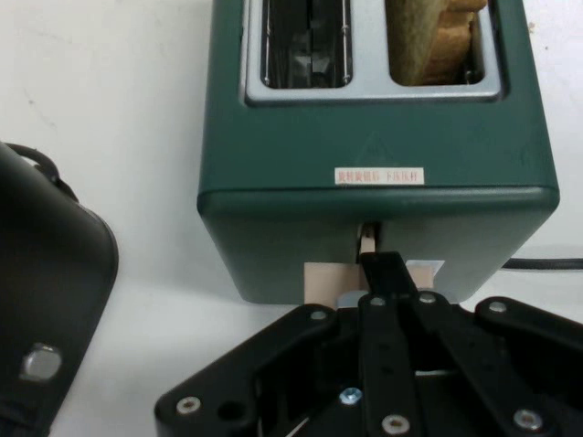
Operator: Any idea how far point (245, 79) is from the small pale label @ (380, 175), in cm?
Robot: about 6.3 cm
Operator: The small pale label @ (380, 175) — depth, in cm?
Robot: about 18.8 cm
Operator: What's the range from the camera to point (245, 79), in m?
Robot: about 0.206 m
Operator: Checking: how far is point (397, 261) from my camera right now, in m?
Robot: about 0.183 m
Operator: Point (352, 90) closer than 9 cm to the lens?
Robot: no
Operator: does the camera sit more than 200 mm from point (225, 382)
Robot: no
